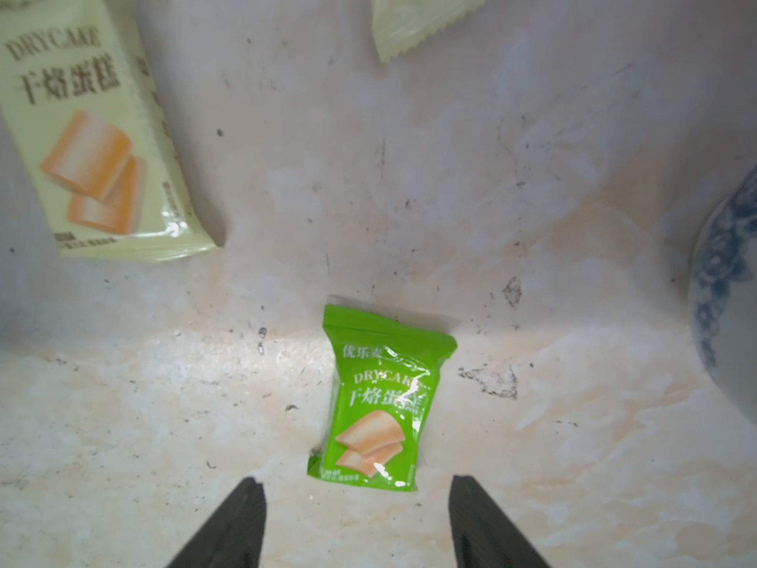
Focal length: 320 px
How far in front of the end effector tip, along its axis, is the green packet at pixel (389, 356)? 1.5 in
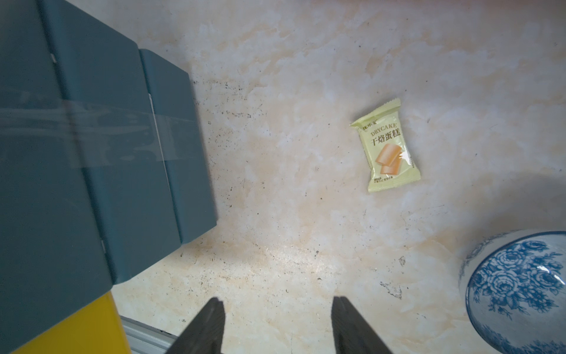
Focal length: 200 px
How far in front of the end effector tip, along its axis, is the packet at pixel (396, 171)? 5.5 in
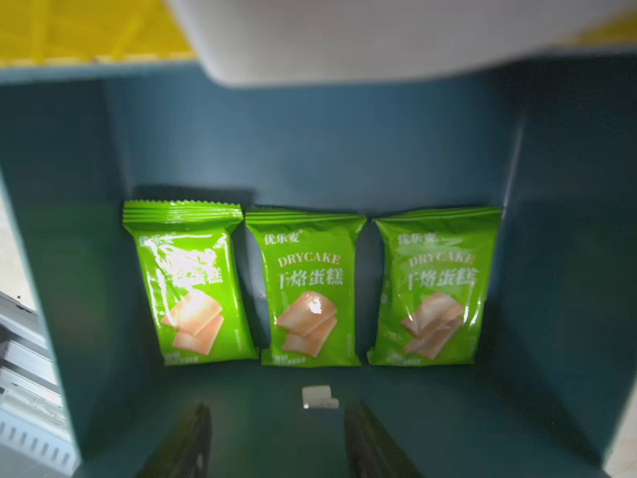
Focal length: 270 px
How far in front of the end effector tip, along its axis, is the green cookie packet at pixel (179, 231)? 3.8 in
